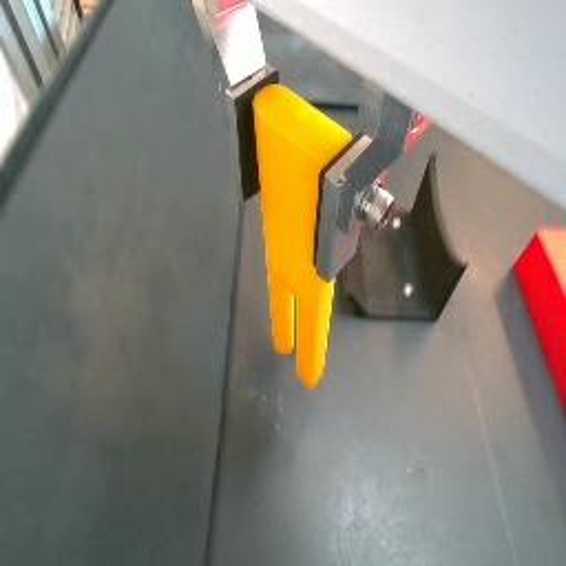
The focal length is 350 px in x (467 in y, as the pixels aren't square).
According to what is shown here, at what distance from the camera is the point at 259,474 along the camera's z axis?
30.2 cm

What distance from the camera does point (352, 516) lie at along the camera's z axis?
0.288 meters

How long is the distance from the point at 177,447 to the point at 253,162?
0.657 feet

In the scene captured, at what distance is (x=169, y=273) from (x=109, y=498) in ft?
0.485

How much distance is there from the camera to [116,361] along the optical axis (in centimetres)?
26.0

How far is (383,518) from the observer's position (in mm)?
287

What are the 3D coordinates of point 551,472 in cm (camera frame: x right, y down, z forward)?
(24.5, 12.7, 30.5)

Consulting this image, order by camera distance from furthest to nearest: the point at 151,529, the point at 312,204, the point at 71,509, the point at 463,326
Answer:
the point at 463,326 > the point at 151,529 > the point at 71,509 > the point at 312,204

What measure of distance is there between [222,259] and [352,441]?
19.2 cm

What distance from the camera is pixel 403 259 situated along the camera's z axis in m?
0.401

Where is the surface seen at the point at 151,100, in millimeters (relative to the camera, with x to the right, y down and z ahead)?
(-136, -148, 372)

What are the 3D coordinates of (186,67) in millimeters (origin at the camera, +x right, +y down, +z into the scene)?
(-114, -206, 437)

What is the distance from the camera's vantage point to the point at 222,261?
1.237 feet

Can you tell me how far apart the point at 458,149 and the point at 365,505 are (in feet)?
1.334

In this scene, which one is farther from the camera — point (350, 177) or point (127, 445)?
point (127, 445)

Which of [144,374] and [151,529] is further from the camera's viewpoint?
[144,374]

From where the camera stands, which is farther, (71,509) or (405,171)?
(405,171)

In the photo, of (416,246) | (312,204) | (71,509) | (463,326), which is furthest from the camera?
(416,246)

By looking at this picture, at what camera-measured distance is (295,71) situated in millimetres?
537

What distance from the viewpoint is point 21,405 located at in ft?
0.691

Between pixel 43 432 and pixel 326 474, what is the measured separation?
0.217 meters

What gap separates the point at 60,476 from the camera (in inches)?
8.43

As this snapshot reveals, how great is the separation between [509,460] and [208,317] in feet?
0.966
